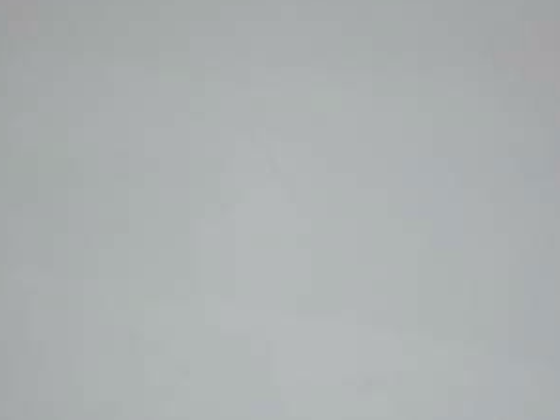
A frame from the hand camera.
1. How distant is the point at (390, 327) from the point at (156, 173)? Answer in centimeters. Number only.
12.0
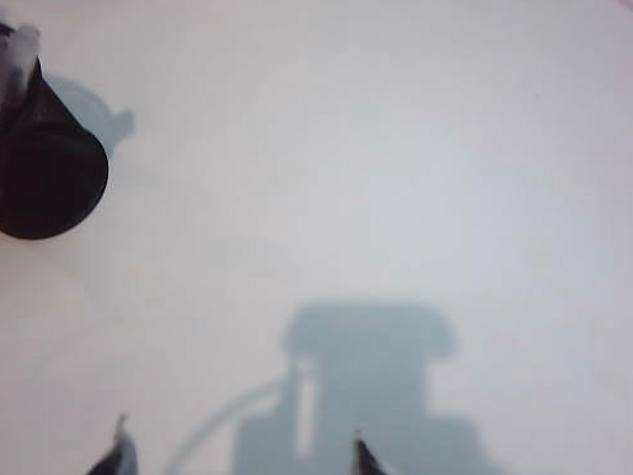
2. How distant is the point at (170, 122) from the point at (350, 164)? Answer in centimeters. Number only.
12.5
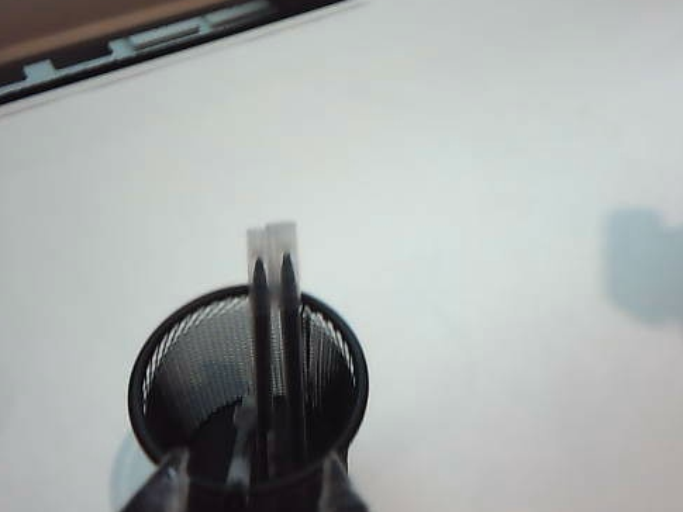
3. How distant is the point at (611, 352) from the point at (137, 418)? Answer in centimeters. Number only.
26.7
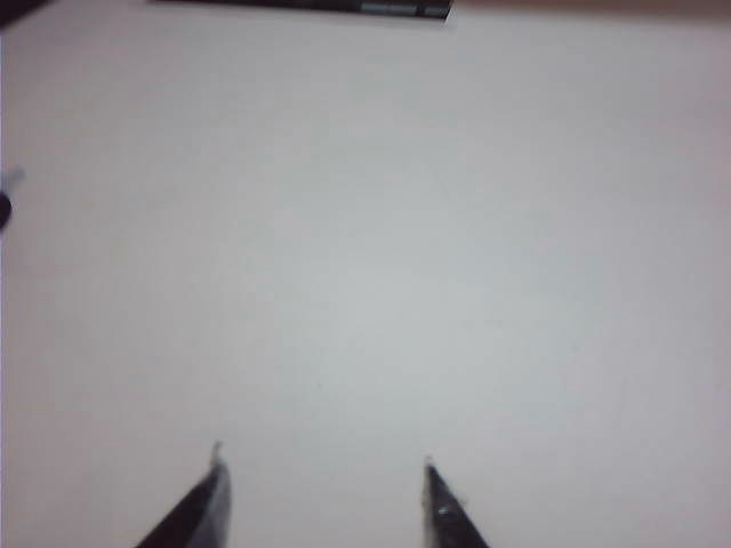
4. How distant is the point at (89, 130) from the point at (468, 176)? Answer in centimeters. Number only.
33.7
